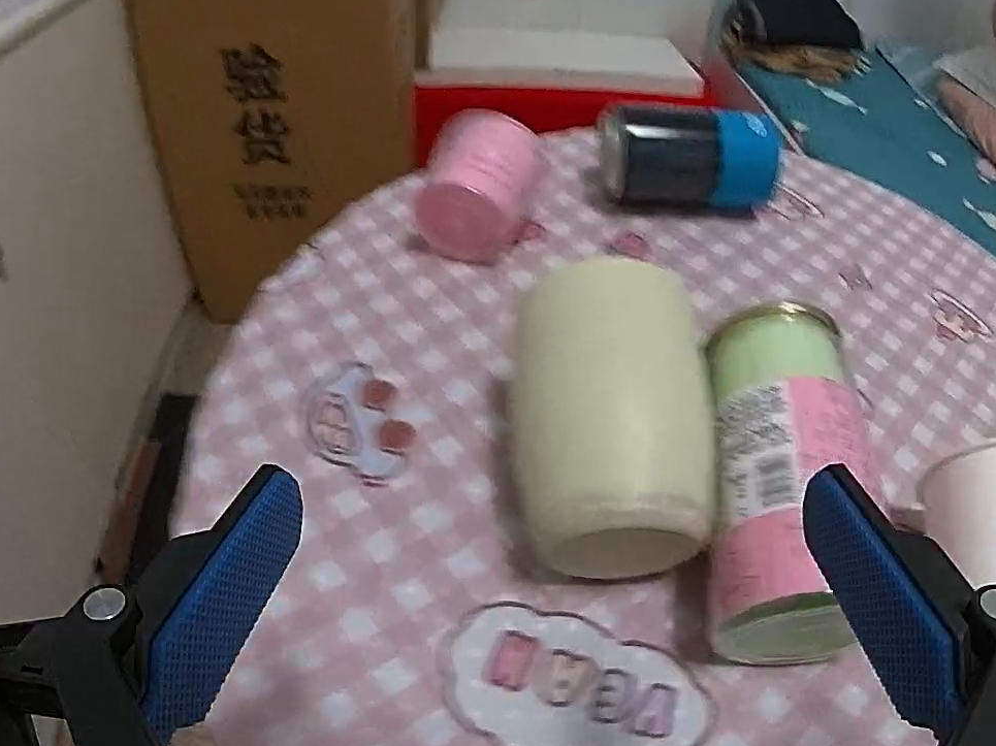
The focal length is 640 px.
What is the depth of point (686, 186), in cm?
39.1
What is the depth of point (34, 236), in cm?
63.4
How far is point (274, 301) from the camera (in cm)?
32.4
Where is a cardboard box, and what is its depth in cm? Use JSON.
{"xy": [272, 5], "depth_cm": 82.5}
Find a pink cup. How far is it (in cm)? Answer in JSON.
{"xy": [485, 168], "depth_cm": 33.9}
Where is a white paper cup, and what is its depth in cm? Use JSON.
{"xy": [990, 499], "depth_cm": 19.3}
